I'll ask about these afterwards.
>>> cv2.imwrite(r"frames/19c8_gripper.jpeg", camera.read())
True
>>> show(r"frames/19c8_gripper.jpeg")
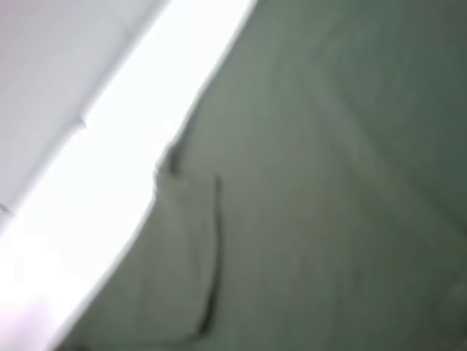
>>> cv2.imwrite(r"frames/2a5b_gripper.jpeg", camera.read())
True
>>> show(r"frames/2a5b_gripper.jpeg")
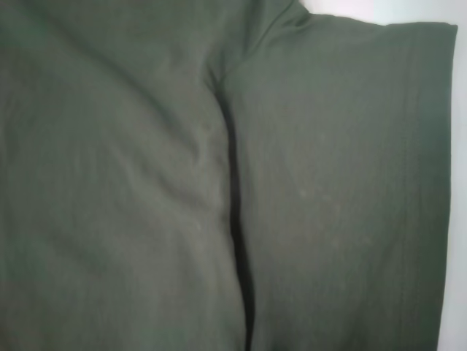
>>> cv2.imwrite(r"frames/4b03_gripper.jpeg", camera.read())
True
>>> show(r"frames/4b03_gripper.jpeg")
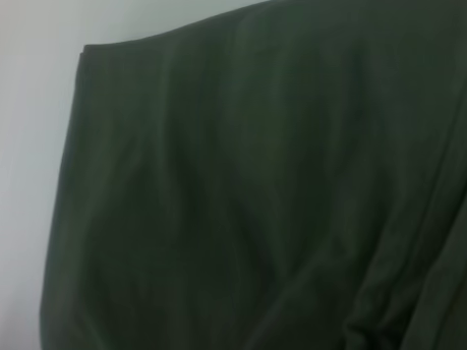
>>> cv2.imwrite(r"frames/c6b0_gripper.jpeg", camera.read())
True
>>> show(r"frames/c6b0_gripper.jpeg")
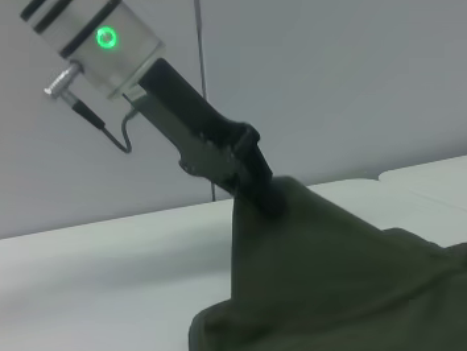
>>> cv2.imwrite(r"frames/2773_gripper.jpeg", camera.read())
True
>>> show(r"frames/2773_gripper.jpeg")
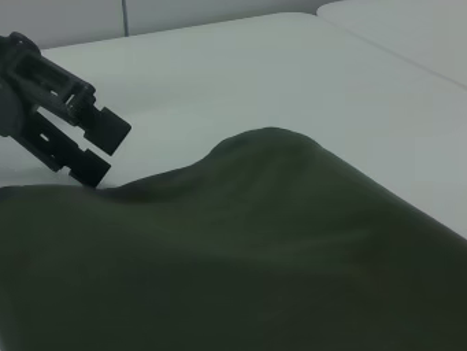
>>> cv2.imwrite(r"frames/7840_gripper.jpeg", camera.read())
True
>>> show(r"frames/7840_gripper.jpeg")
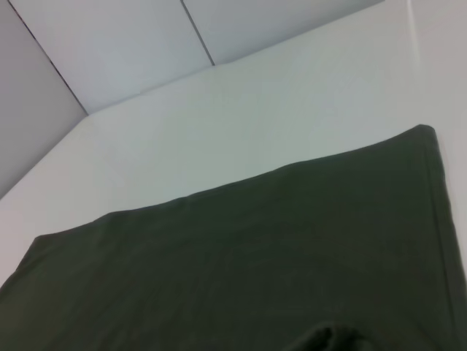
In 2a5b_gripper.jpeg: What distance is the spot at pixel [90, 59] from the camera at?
30.2 centimetres
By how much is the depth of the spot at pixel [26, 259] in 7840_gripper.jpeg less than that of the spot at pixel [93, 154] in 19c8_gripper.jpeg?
16.6 centimetres
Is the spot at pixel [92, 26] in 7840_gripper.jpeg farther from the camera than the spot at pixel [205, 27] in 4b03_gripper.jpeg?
yep
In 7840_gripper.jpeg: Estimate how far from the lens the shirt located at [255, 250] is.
38.1 centimetres
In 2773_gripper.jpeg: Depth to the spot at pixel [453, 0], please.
82.7 centimetres
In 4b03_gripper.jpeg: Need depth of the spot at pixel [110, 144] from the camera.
36.3 centimetres
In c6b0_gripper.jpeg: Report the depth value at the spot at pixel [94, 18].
56.3 centimetres
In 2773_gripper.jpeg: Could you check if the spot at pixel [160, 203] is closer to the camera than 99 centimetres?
yep
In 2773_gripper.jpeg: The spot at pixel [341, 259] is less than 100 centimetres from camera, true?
yep
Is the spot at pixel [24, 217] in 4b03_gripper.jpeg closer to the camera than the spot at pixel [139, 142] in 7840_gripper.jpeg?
yep
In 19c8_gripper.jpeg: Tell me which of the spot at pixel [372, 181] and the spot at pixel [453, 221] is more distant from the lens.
the spot at pixel [372, 181]
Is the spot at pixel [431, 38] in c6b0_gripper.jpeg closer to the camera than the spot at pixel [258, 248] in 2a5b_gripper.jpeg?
nope
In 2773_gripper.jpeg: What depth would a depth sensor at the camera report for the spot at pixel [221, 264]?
41.8 centimetres
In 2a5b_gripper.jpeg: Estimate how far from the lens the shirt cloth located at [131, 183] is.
25.8 centimetres
